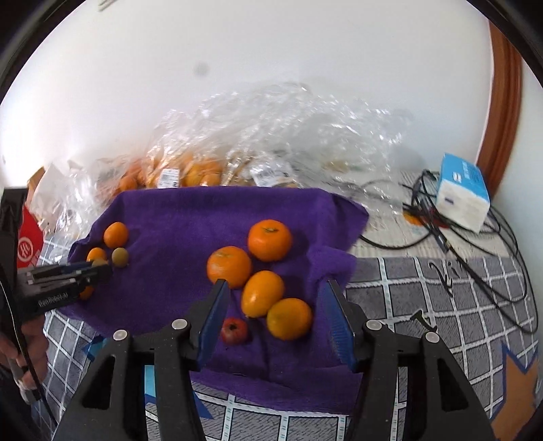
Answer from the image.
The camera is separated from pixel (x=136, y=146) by three hundred ninety-two millimetres.
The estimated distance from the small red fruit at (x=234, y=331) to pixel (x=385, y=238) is one hundred ninety millimetres.
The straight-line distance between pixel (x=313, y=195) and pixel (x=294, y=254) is seventy-one millimetres.
